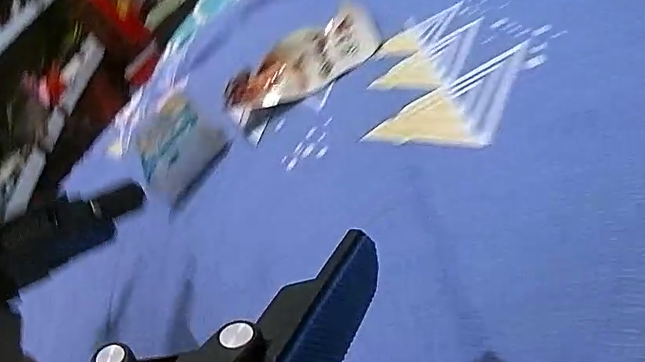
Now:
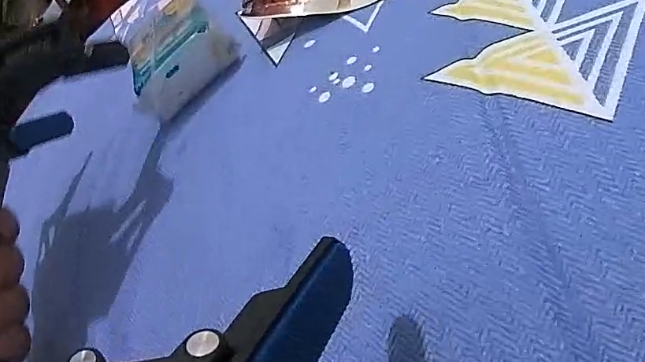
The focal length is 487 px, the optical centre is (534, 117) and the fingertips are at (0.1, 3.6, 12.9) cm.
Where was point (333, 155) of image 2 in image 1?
[300, 209]
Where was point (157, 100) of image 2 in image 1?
[163, 184]
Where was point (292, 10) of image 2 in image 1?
[265, 99]
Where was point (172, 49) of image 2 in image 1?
[171, 141]
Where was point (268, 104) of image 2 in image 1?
[251, 176]
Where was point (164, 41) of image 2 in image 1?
[165, 136]
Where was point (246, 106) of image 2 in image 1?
[234, 180]
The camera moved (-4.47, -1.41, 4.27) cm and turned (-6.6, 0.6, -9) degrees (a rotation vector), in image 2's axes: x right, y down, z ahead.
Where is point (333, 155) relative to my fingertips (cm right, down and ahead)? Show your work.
In image 1: (300, 209)
Lens distortion: too large to triangulate
Estimated depth ≈ 17.7 cm
Right of the camera ≈ -7.8 cm
Down from the camera ≈ 1.5 cm
From the fingertips = (right, down, depth) - fingertips = (-7.8, 1.5, 17.7) - (0.1, 3.6, 12.9) = (-7.9, -2.1, 4.8) cm
If I closed now, would that point be between the fingertips? no
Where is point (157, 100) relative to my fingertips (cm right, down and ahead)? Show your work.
In image 1: (163, 184)
Lens distortion: too large to triangulate
Estimated depth ≈ 21.5 cm
Right of the camera ≈ -21.4 cm
Down from the camera ≈ -0.9 cm
From the fingertips = (right, down, depth) - fingertips = (-21.4, -0.9, 21.5) - (0.1, 3.6, 12.9) = (-21.5, -4.5, 8.6) cm
If I closed now, would that point be between the fingertips? no
